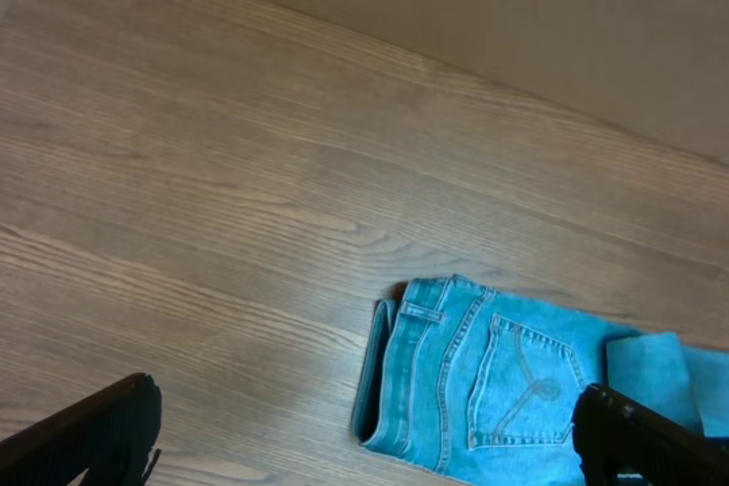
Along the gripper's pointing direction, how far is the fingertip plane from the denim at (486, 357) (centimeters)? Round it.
32 cm.
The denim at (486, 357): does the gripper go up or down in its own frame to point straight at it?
Down.
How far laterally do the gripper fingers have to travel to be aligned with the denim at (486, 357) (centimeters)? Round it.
13 cm right.
